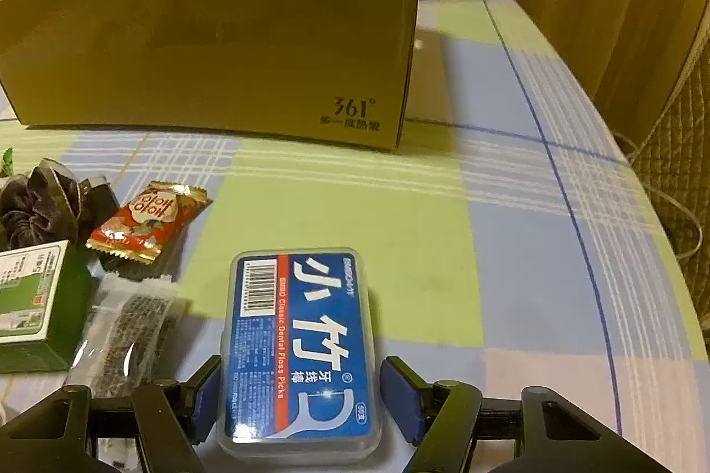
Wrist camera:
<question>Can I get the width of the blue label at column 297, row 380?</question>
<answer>I'd estimate 4.3 cm.</answer>
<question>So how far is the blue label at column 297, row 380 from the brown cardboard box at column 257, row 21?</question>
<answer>Roughly 18.6 cm in a straight line.</answer>
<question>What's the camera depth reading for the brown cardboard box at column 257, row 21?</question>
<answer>Roughly 19.6 cm from the viewpoint.</answer>
